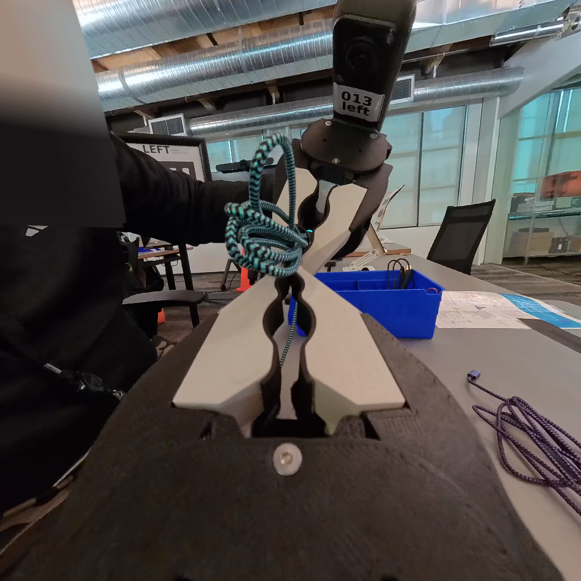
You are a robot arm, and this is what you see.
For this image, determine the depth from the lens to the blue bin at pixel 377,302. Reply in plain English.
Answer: I'd say 0.46 meters.
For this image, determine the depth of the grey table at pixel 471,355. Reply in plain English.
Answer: I'd say 0.41 meters.
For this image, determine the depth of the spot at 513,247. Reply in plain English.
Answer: I'd say 4.25 meters.
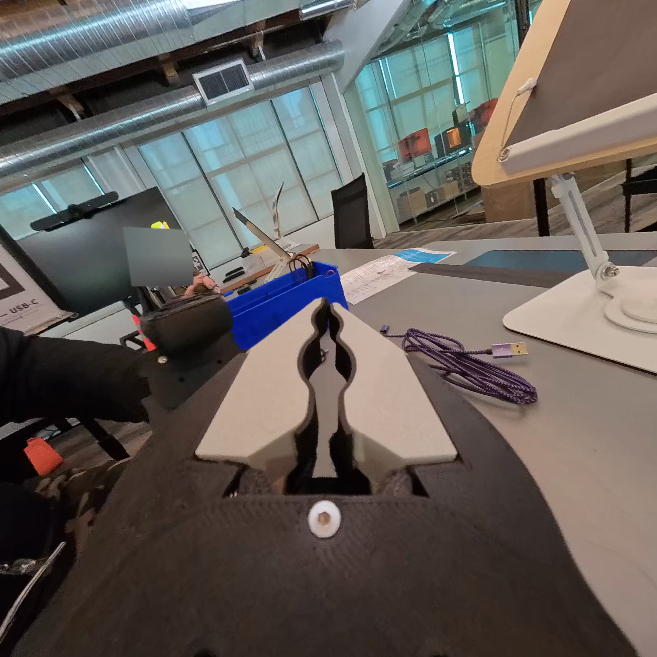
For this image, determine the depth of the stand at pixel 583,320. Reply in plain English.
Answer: I'd say 0.28 meters.
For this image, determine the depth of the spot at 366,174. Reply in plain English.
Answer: I'd say 4.87 meters.
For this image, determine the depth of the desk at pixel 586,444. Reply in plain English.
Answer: I'd say 0.18 meters.
